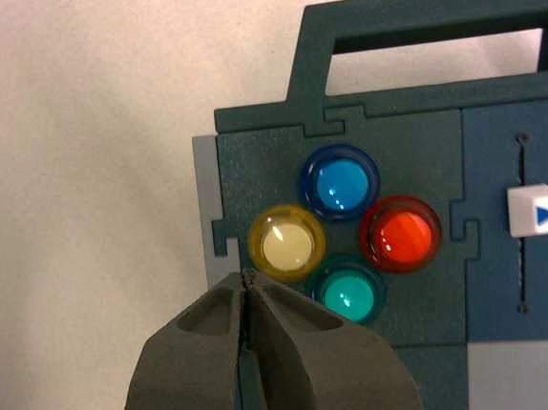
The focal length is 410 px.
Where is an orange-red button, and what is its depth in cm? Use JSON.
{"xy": [399, 228], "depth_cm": 16.2}
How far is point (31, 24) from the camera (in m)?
0.26
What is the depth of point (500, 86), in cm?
15.8
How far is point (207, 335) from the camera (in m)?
0.09
